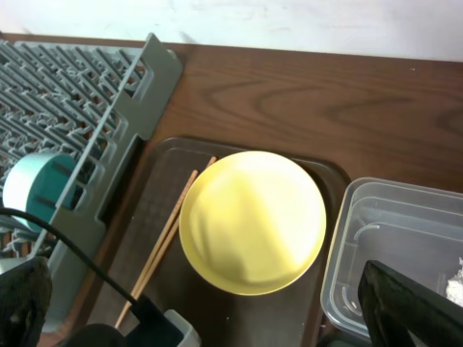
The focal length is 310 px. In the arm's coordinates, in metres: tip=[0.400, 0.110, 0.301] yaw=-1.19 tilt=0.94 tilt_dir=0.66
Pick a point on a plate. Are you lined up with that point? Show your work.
Plate: pixel (254, 208)
Spot straight below the gripper: (296, 316)
Offset right in the image: about -0.038 m
Offset up in the image: about 0.131 m
Image right, in the arm's axes = (cos(yaw), sin(yaw)) = (cos(-1.19), sin(-1.19)) = (0.372, -0.928)
Image up, in the arm's axes = (-sin(yaw), cos(yaw)) = (0.928, 0.372)
Move = offset right * image right + offset up * image up = -0.038 * (0.372, -0.928) + 0.131 * (0.928, 0.372) = (0.107, 0.084) m
Goal = tip + move = (0.400, 0.110) + (0.107, 0.084) = (0.507, 0.194) m
Distance to move = sqrt(0.107^2 + 0.084^2) = 0.136 m
Lined up (within 0.02 m)? 0.136 >= 0.02, so no
